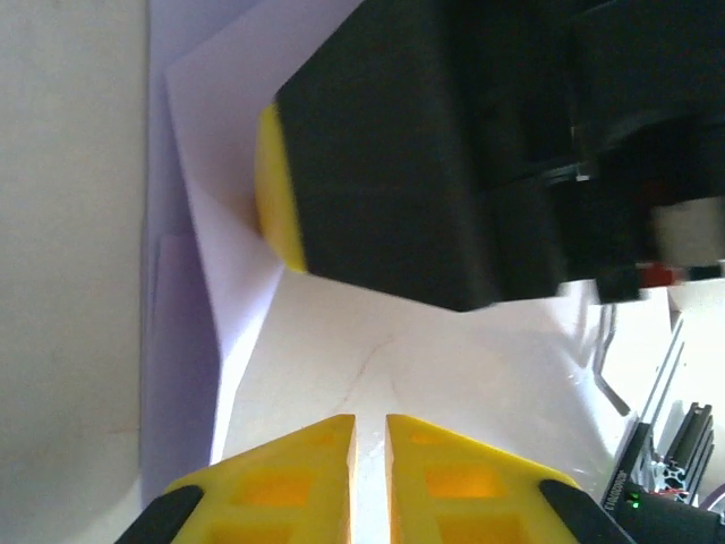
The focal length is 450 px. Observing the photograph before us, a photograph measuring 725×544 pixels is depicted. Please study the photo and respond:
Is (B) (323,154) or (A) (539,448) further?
(A) (539,448)

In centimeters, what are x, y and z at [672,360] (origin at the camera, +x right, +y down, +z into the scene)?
(37.0, 10.7, 52.7)

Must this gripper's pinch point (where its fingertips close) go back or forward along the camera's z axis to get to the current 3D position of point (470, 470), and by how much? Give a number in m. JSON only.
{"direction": "back", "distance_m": 0.023}

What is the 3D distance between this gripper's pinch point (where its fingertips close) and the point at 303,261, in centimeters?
4.0

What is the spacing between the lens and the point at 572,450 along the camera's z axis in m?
0.30

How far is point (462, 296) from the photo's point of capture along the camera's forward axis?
7.6cm

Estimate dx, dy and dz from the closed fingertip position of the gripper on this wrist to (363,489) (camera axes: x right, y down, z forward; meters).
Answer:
(-0.002, 0.044, 0.068)

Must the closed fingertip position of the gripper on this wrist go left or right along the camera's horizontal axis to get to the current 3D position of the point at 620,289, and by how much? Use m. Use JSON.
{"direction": "right", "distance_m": 0.045}

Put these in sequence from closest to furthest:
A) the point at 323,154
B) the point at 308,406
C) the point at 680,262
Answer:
the point at 680,262, the point at 323,154, the point at 308,406

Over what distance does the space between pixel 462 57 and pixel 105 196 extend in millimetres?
84

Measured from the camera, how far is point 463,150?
0.07 metres

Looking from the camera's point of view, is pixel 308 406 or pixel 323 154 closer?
pixel 323 154

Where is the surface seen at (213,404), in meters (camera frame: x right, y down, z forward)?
(-0.041, 0.036, 0.121)

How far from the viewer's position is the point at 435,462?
0.230ft

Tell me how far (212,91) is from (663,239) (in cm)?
11.2

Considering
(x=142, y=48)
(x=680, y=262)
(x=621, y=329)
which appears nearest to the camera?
(x=680, y=262)

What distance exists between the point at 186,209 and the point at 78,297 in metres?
0.03

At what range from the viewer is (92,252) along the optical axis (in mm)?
101

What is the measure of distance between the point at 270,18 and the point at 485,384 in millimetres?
183

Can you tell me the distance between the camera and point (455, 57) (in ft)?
0.25

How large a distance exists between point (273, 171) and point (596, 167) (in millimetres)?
61

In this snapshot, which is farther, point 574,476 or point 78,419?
point 574,476

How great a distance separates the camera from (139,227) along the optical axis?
0.354 feet

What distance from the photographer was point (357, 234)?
3.35 inches

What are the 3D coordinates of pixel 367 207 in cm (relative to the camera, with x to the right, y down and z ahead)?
(0.1, -1.2, 8.3)

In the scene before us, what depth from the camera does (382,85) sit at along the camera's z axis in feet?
0.25

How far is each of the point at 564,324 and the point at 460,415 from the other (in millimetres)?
128
